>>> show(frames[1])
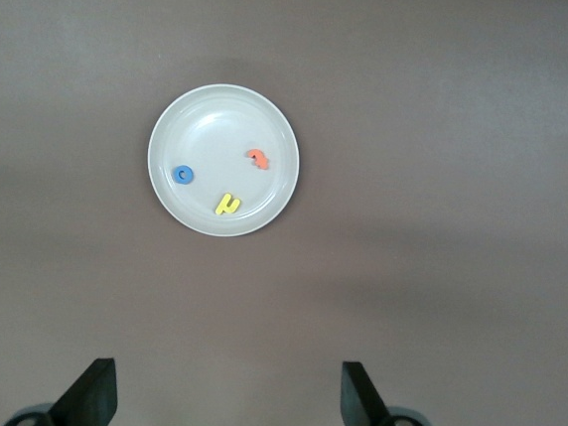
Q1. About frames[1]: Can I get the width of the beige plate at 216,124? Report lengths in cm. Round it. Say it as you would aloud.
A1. twenty centimetres

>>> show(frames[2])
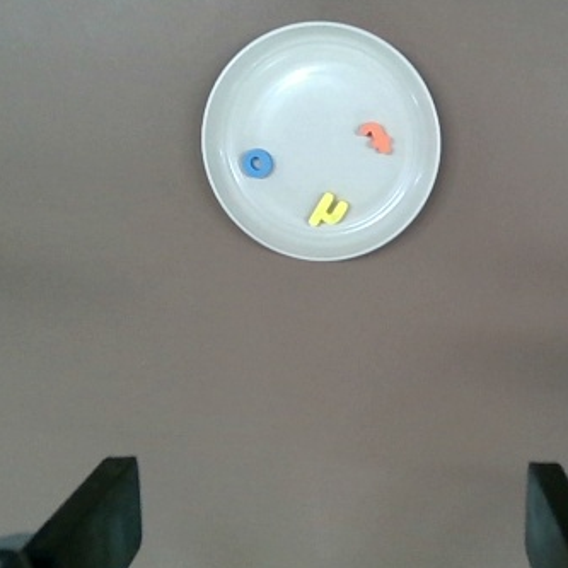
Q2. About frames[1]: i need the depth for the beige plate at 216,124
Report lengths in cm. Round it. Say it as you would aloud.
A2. fifty-one centimetres

